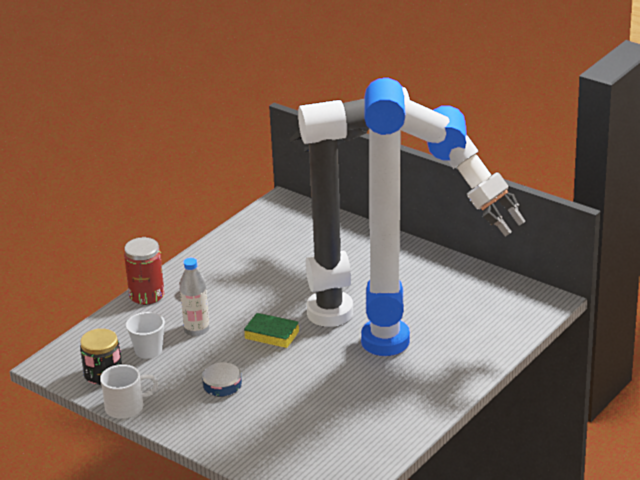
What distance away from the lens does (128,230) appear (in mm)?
5714

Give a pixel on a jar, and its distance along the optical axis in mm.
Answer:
(99, 353), 3653 mm

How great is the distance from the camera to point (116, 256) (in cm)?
558.2

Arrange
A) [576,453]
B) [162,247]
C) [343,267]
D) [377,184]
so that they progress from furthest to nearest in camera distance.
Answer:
[162,247] > [576,453] > [343,267] > [377,184]

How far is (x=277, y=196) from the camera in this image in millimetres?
4338

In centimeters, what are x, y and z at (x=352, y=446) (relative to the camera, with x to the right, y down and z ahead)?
(6.7, 42.5, 349.3)

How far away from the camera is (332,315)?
383.1 centimetres

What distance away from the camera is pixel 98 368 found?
12.040 feet

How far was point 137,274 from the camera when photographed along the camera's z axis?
3.90 m

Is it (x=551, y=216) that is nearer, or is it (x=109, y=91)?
(x=551, y=216)

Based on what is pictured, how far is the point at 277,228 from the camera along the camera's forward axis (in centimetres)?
420.9

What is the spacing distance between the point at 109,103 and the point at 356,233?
8.292 feet

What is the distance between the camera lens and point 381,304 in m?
3.68

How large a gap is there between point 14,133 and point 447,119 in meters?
3.07

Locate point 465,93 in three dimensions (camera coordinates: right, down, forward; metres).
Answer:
(0.552, -0.556, 6.442)

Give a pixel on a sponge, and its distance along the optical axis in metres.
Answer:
[271,330], 3.797 metres

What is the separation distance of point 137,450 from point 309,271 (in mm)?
1170

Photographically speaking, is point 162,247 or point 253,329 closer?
point 253,329

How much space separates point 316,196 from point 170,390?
526 millimetres
